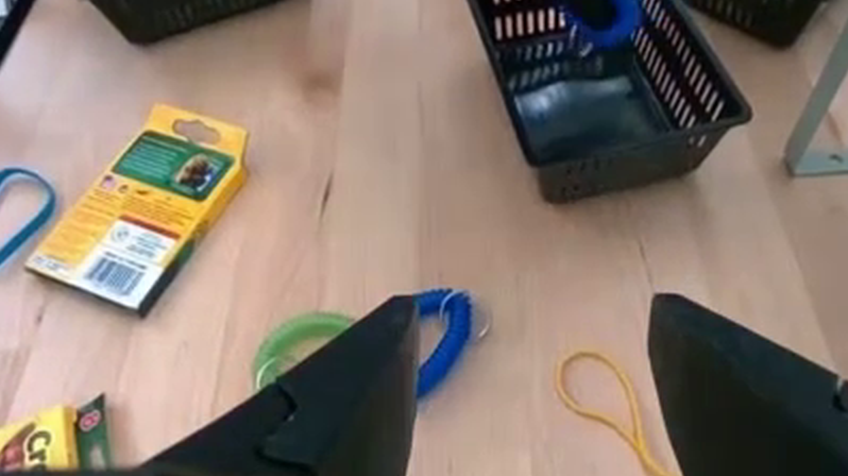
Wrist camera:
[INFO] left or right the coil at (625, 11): right
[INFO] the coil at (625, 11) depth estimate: 14 in
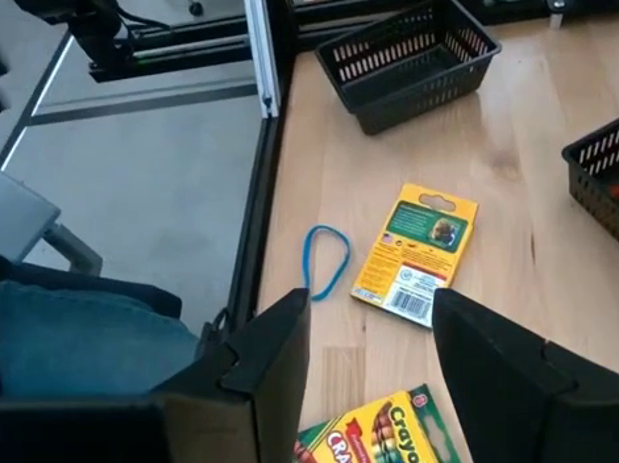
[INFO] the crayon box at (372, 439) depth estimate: 12 in
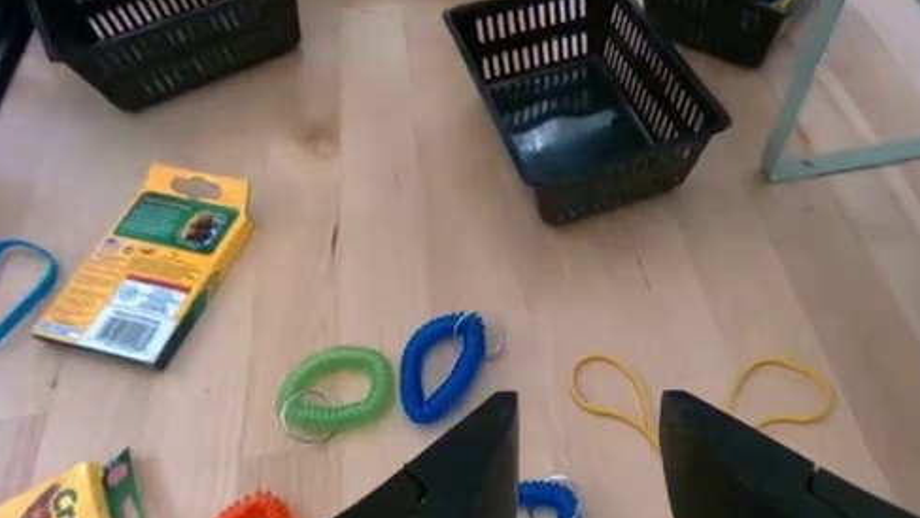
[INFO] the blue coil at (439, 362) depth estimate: 12 in
